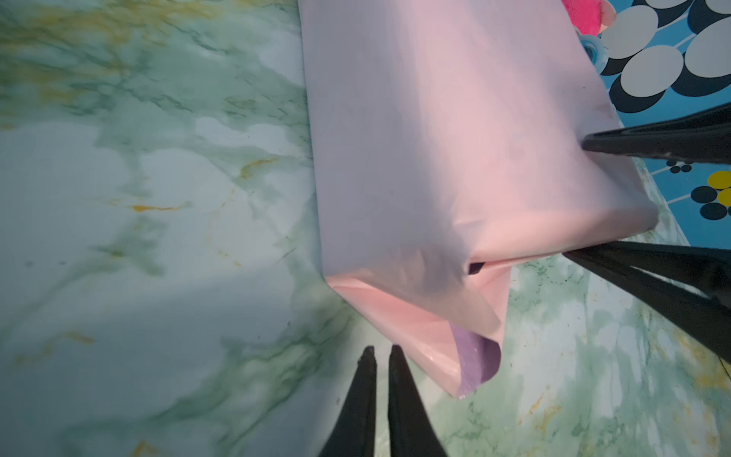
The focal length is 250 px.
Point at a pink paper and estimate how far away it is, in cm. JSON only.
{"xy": [458, 97], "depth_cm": 7.5}
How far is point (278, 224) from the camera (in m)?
0.112
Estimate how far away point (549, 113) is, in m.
0.099
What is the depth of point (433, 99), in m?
0.071
